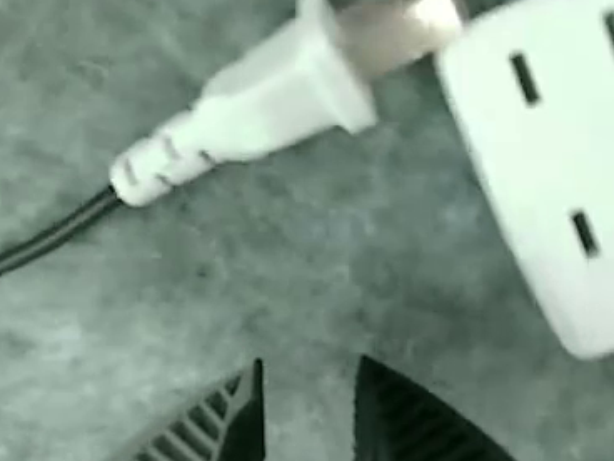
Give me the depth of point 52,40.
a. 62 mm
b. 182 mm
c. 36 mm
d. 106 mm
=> d. 106 mm
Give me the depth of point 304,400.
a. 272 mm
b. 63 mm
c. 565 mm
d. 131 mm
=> d. 131 mm
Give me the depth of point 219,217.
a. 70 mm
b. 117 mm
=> b. 117 mm
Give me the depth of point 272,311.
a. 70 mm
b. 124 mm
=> b. 124 mm
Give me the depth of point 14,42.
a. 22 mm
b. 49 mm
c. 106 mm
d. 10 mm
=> c. 106 mm
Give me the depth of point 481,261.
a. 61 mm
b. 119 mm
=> b. 119 mm
